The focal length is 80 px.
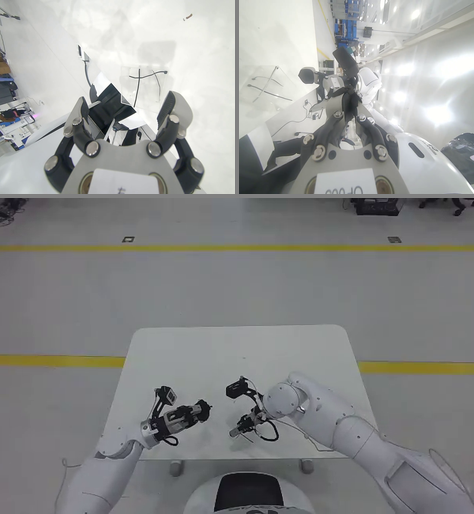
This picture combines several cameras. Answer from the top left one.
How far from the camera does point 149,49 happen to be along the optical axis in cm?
17.5

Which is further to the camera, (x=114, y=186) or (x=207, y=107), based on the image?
(x=207, y=107)

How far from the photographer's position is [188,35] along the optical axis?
0.462ft

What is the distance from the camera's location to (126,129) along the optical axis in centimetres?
80.2

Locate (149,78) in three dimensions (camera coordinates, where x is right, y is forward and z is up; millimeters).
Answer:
(60, 197, 30)

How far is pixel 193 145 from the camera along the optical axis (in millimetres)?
210

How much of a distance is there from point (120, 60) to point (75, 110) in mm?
164

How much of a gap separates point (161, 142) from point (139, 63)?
170 mm

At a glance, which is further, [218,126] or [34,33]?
[34,33]

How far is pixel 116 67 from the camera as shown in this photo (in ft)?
0.741

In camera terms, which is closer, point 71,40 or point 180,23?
point 180,23

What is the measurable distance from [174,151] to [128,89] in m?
0.230

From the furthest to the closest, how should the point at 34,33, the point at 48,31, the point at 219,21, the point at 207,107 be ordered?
the point at 34,33
the point at 48,31
the point at 207,107
the point at 219,21

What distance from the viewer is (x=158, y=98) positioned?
20.5cm

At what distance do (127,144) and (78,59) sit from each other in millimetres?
1303

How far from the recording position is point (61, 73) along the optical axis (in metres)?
1.542

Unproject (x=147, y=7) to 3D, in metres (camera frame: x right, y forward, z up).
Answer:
(0.042, 0.152, 0.155)

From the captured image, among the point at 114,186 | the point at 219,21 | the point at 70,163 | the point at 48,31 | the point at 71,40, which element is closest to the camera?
the point at 114,186

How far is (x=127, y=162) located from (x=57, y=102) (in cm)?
262.4

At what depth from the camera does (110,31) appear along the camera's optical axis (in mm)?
198

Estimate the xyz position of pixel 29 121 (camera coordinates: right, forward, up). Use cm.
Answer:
(-416.9, 358.7, -135.1)

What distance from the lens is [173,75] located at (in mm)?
173

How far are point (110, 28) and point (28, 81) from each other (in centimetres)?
367.0
